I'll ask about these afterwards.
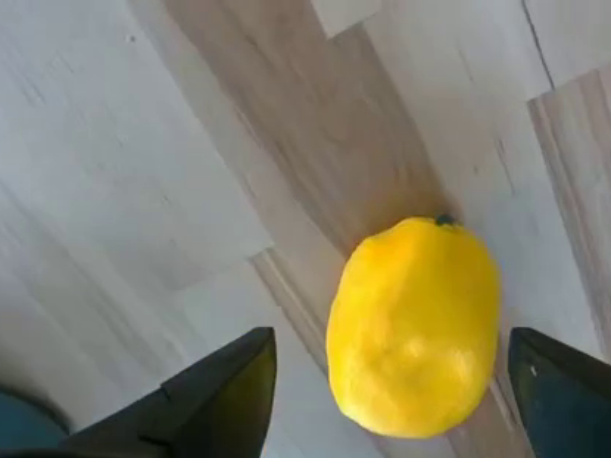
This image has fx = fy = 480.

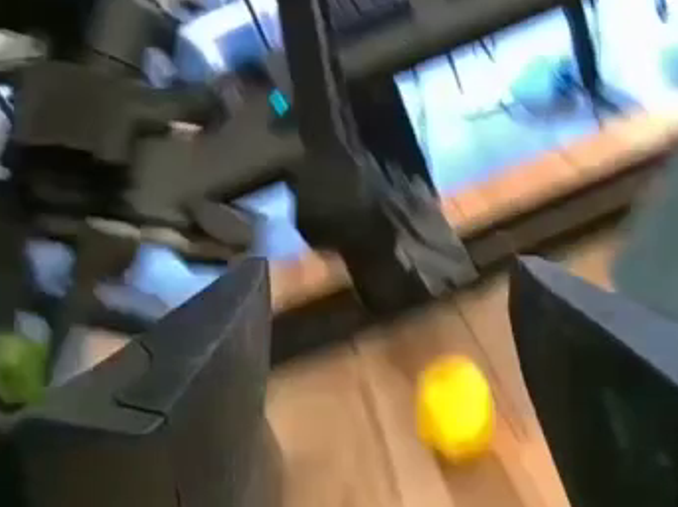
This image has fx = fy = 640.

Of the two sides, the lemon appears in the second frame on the right.
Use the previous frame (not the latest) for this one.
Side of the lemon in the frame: right.
